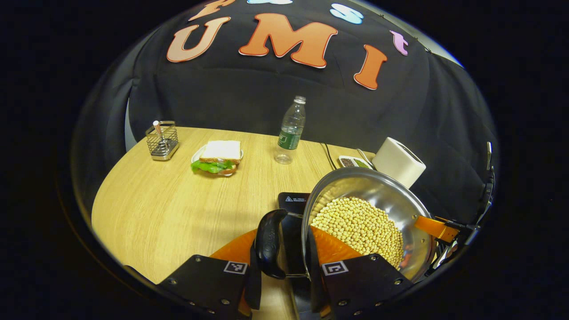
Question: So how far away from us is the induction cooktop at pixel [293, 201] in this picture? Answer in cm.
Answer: 24.3

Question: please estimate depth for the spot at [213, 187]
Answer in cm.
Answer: 29.3

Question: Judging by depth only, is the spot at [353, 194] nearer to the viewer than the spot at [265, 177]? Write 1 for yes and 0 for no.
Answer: 1

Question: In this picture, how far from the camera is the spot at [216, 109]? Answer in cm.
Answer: 51.5

